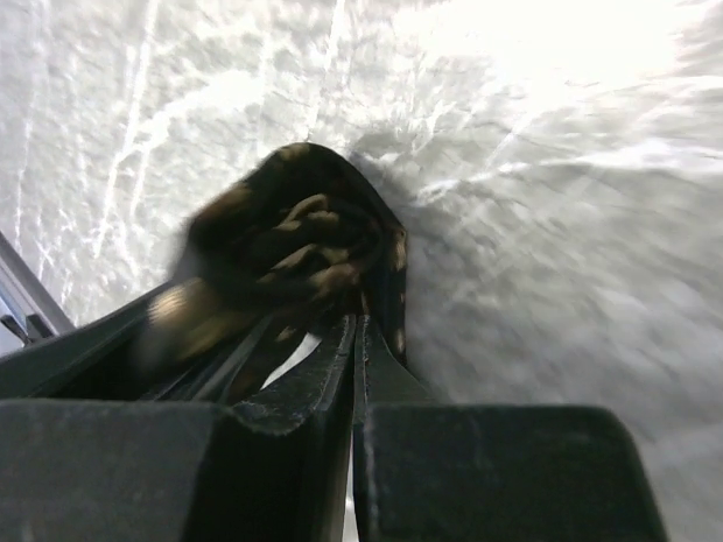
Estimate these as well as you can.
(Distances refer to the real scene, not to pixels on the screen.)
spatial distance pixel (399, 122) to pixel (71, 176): 31.8 cm
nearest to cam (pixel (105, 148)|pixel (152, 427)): pixel (152, 427)
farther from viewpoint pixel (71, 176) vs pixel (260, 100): pixel (71, 176)
